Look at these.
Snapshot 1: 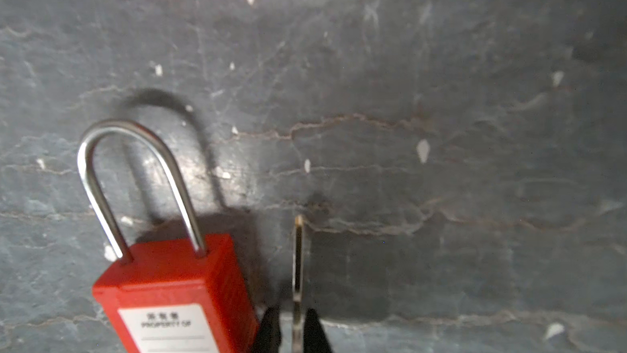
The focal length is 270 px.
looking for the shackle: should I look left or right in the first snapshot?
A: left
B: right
A

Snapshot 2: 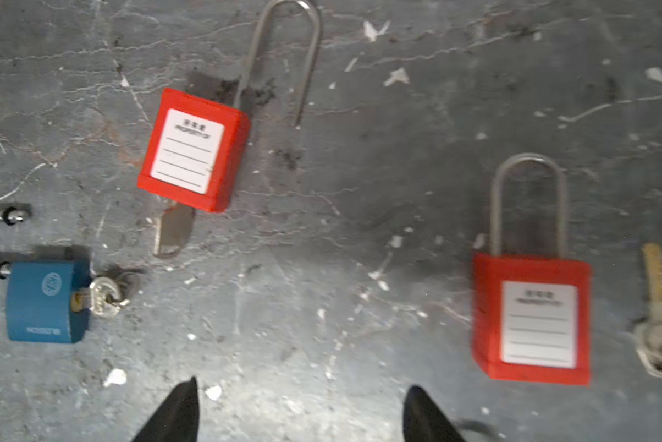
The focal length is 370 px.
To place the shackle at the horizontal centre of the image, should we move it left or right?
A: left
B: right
A

